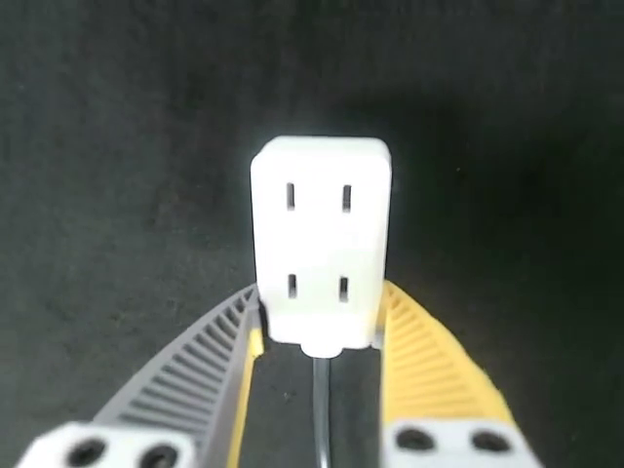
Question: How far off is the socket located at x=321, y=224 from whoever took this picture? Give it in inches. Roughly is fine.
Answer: About 4 in from the camera.

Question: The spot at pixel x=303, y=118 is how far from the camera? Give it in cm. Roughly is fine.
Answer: It's 13 cm away.

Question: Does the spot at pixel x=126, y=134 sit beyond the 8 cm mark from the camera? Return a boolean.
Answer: true

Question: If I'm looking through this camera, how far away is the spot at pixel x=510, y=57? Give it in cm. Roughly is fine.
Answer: Roughly 12 cm from the viewpoint.

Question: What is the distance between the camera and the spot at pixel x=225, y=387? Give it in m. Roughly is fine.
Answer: I'd say 0.09 m.

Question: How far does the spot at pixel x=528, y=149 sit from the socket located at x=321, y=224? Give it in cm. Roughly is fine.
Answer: 7 cm or so.

